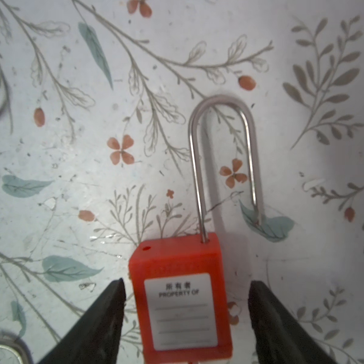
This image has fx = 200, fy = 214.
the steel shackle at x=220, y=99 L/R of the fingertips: right
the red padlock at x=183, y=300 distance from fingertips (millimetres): 10
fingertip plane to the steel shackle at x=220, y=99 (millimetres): 35
